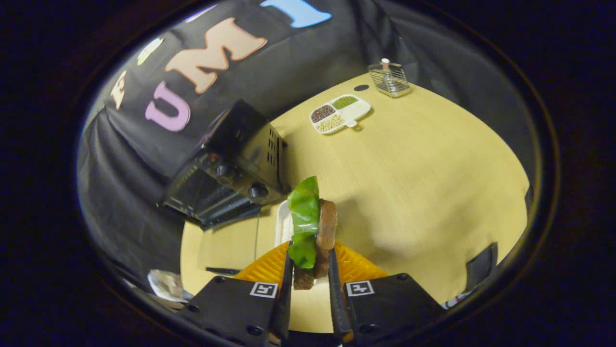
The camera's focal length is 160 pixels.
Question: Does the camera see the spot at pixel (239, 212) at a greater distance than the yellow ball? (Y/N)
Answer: No yellow ball in this image

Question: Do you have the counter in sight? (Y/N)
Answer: Y

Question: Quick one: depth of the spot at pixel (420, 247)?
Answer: About 157mm

